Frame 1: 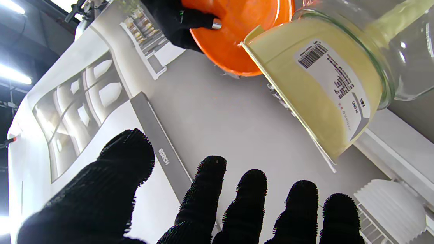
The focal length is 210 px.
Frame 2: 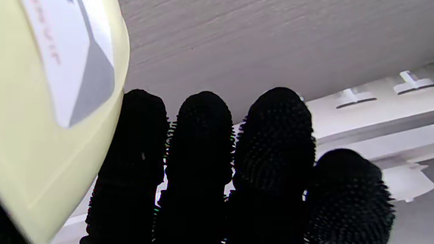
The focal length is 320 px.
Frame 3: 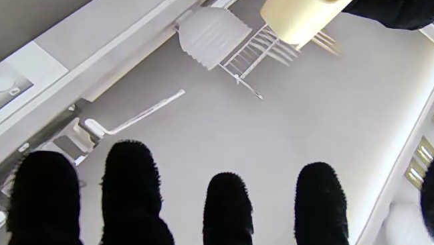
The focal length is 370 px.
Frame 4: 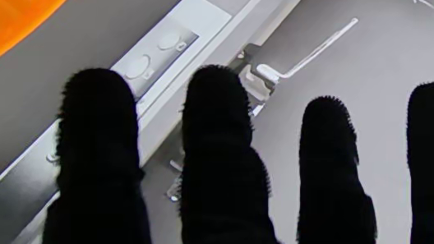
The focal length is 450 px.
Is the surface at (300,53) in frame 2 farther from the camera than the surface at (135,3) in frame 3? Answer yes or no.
no
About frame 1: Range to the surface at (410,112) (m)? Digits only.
0.373
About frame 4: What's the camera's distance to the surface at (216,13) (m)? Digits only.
0.511
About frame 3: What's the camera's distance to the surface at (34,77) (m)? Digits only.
0.440
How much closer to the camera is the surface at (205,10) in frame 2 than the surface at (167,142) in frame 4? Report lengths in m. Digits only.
0.275
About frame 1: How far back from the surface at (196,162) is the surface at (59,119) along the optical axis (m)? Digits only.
0.249
